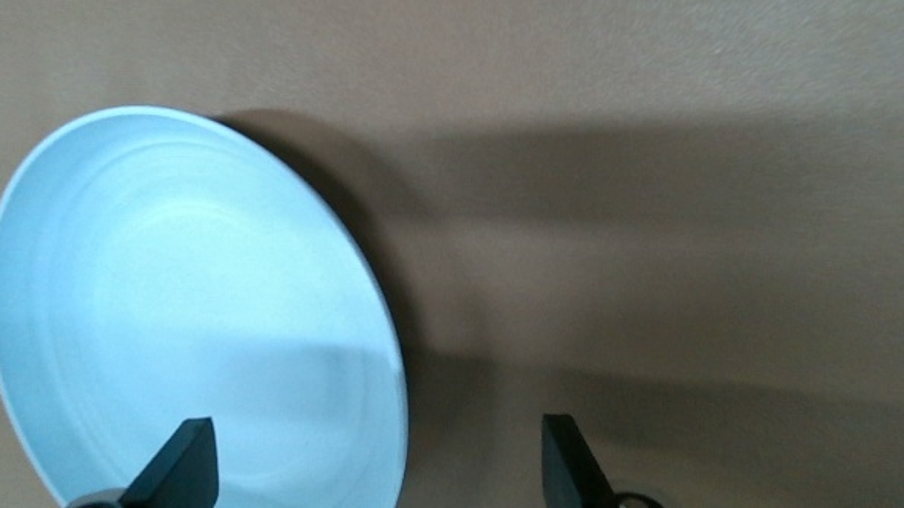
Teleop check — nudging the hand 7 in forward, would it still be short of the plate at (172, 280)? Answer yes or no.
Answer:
no
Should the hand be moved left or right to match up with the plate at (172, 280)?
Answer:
From what I can see, left.
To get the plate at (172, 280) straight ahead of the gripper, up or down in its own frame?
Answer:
You'd move up.
